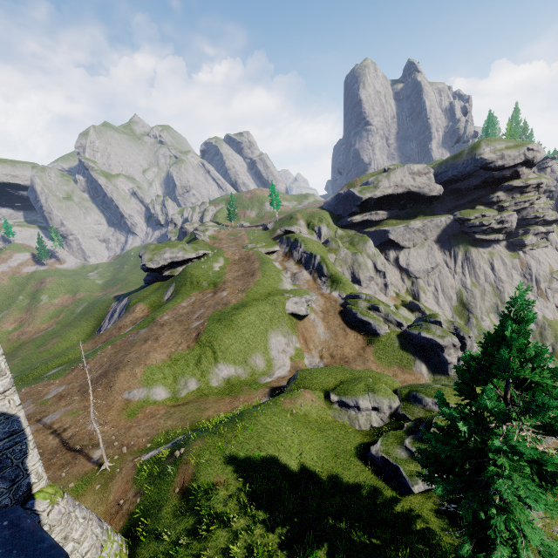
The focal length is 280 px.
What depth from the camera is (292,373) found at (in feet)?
102

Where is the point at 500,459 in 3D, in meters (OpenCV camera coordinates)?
(7.26, 5.89, 9.13)

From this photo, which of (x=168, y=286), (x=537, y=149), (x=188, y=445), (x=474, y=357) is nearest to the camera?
(x=474, y=357)

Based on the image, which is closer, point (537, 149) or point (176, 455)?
point (176, 455)

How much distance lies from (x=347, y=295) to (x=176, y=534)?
33957 mm

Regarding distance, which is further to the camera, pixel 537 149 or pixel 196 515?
pixel 537 149

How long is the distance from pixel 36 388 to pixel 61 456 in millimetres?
13962

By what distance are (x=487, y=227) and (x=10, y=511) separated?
3100 inches

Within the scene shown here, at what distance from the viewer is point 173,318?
37.0m

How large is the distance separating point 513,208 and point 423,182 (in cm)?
2065

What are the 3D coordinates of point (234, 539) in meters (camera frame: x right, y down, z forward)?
(-2.07, 12.02, 12.88)

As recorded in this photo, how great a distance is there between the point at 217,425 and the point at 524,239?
78.1 metres

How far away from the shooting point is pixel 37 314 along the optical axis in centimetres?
6881

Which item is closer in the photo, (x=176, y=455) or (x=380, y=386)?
(x=176, y=455)

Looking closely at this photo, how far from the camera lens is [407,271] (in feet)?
210

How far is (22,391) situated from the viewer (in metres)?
29.5

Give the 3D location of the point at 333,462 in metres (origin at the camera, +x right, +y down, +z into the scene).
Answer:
(3.41, 11.49, 17.47)

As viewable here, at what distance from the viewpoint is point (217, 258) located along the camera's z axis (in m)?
53.8

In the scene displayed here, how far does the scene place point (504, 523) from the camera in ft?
28.8

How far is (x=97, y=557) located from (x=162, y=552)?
276 centimetres

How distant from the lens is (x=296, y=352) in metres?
34.5

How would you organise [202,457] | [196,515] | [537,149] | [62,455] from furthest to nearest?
[537,149] → [62,455] → [202,457] → [196,515]

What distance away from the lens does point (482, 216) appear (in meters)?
62.7
